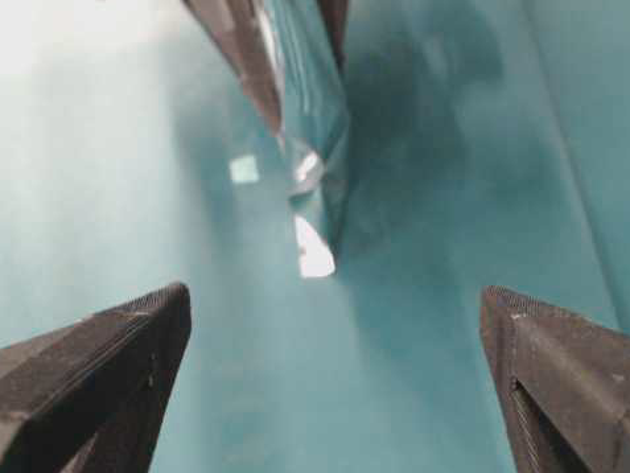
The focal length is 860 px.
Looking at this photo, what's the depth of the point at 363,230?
40 cm
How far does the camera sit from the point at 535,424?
13 cm
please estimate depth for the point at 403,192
40 cm
